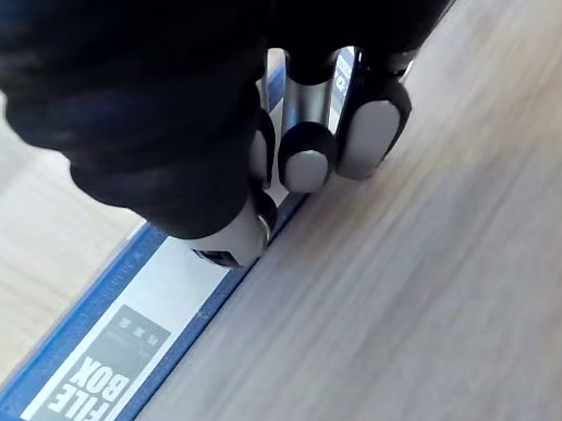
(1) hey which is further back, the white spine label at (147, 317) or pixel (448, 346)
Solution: Measured from the camera, the farther of the white spine label at (147, 317) and pixel (448, 346) is the white spine label at (147, 317).
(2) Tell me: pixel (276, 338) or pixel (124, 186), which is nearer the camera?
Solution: Comparing pixel (276, 338) with pixel (124, 186), the nearer to the camera is pixel (124, 186).
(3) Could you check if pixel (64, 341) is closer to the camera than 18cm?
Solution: yes
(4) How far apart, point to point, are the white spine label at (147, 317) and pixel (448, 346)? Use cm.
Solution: The real-world distance between the white spine label at (147, 317) and pixel (448, 346) is approximately 10.1cm.
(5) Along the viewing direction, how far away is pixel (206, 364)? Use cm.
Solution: From the viewpoint of this photo, pixel (206, 364) is 12.7cm away.
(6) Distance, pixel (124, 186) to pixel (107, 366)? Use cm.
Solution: Pixel (124, 186) and pixel (107, 366) sit about 9.6cm from each other.
